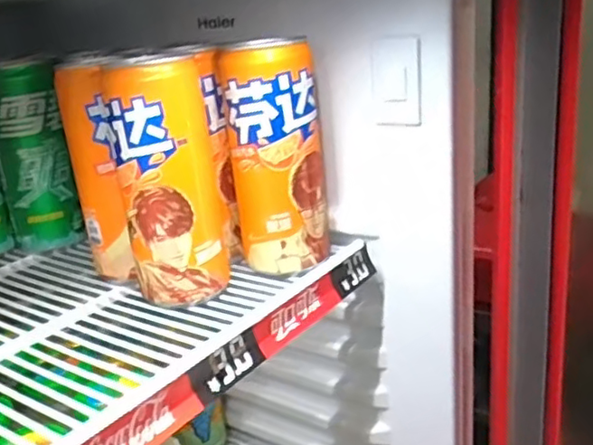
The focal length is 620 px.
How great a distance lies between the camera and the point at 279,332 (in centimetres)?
34.8

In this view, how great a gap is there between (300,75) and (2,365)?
0.233 metres

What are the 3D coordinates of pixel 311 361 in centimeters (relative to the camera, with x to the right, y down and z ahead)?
(1.2, 11.0, 49.8)

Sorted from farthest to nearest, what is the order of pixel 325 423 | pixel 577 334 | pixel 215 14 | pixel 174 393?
1. pixel 577 334
2. pixel 325 423
3. pixel 215 14
4. pixel 174 393

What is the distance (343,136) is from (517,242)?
12.9 centimetres

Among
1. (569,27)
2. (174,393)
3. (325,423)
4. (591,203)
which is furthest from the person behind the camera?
(591,203)

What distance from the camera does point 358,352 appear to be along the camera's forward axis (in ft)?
1.511

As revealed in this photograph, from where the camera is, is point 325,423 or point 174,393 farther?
point 325,423

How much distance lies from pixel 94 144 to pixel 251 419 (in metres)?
0.299

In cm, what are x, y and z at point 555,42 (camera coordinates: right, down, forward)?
(13.9, -9.6, 34.2)

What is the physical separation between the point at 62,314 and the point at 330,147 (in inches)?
8.15

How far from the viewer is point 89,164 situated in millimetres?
383

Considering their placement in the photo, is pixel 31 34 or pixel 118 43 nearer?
pixel 118 43

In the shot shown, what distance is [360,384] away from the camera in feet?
1.563

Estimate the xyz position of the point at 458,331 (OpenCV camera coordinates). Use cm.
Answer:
(11.1, 7.5, 43.4)

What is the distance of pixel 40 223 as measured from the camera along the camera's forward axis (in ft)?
1.554

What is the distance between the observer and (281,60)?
14.09 inches

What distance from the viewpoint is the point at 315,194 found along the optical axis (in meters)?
0.389

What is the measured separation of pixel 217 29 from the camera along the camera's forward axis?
0.454 metres

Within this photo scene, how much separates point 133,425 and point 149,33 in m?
0.312

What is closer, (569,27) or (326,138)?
(569,27)

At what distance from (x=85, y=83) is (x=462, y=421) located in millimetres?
346

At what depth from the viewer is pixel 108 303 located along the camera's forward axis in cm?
39.5
